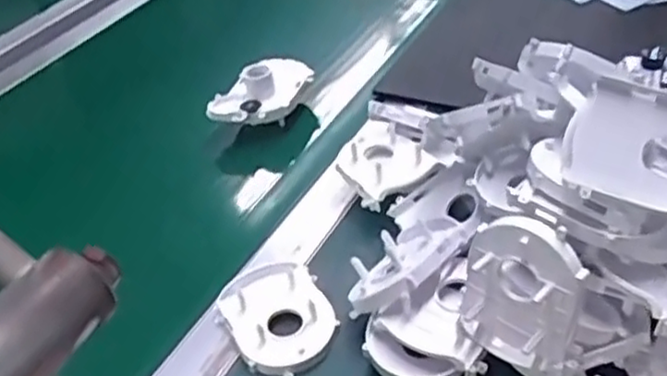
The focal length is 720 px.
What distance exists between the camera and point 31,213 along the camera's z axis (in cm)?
104.5

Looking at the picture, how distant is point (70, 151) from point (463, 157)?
0.712 m

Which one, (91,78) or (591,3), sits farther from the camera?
(91,78)

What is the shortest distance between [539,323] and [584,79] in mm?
171

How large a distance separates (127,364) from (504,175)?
2.523 feet

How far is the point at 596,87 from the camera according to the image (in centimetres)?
39.0

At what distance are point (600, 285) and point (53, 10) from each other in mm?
811

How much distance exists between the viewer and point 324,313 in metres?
0.464

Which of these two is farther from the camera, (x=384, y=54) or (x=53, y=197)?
(x=53, y=197)

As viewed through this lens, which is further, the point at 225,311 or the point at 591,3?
the point at 591,3

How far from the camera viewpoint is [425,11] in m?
0.803

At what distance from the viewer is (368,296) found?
43.6 centimetres

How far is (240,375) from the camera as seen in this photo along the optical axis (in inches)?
17.68

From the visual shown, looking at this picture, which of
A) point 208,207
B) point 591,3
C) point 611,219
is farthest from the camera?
point 208,207

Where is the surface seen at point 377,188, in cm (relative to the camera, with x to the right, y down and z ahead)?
(3.2, 0.1, 52.6)

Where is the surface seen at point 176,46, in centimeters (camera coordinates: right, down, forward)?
(-21.3, -19.2, 97.1)

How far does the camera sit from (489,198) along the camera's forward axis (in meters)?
0.453

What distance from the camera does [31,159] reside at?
1.023 m

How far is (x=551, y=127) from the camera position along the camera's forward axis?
445 millimetres

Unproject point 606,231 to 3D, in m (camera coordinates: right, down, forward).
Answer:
(0.148, 0.024, 0.388)

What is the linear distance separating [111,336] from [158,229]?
0.173 meters

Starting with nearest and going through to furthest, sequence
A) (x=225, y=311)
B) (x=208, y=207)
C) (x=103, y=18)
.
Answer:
(x=225, y=311) → (x=103, y=18) → (x=208, y=207)

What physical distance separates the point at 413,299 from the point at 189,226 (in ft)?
2.260
